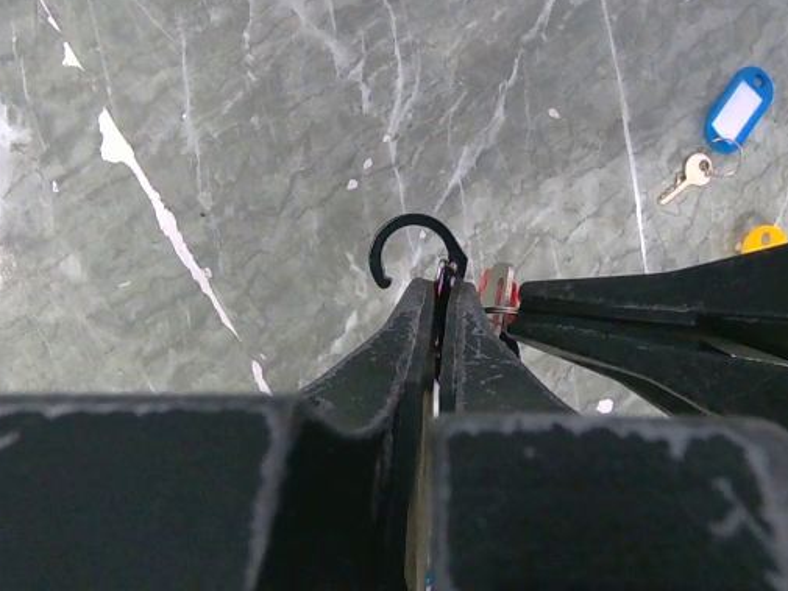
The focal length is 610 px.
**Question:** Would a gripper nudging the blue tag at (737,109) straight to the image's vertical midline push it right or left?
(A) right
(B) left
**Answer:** B

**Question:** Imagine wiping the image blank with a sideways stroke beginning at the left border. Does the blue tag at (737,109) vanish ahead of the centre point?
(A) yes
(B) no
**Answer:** B

